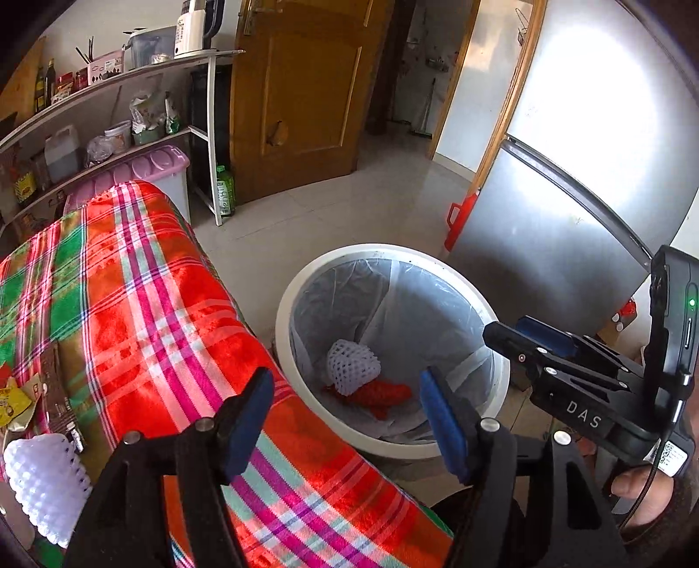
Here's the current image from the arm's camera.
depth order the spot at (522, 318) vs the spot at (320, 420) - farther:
the spot at (522, 318)
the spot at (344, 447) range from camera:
0.14 m
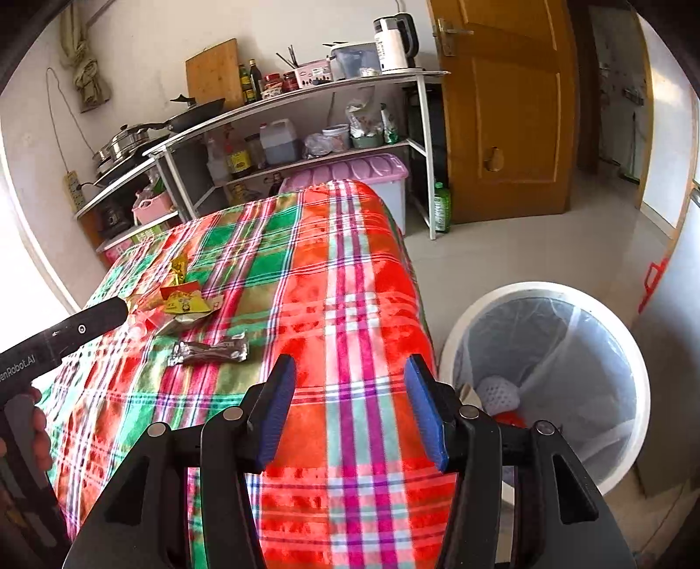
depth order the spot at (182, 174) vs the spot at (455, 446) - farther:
the spot at (182, 174)
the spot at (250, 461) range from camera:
0.06 m
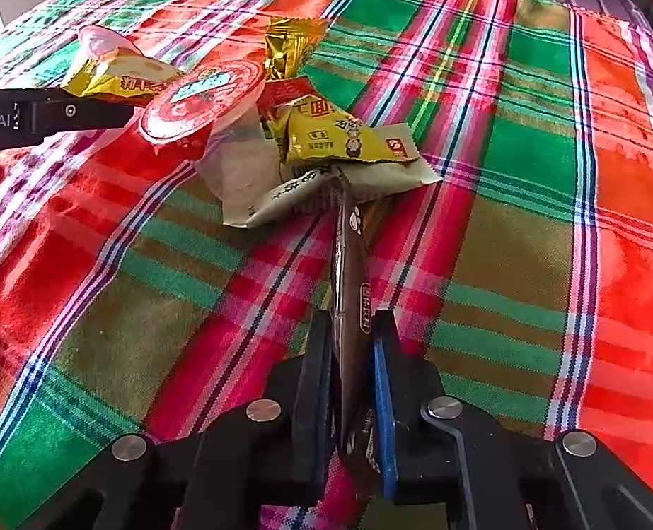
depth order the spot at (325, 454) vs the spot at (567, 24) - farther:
the spot at (567, 24)
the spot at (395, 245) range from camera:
0.15 m
